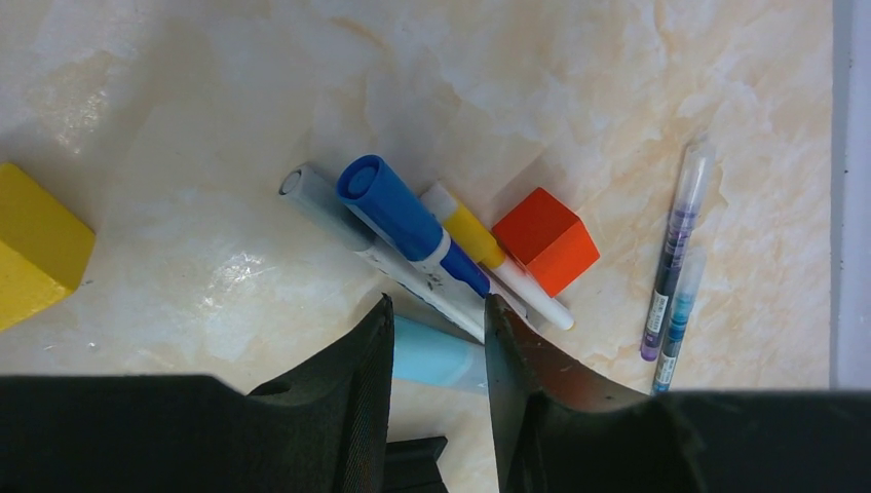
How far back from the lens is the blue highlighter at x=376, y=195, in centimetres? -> 11.2 centimetres
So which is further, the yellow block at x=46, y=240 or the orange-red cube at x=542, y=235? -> the orange-red cube
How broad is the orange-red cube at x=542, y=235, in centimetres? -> 3.4 centimetres
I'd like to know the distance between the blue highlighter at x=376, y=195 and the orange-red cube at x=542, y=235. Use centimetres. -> 6.8 centimetres
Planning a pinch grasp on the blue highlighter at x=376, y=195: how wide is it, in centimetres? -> 1.3 centimetres
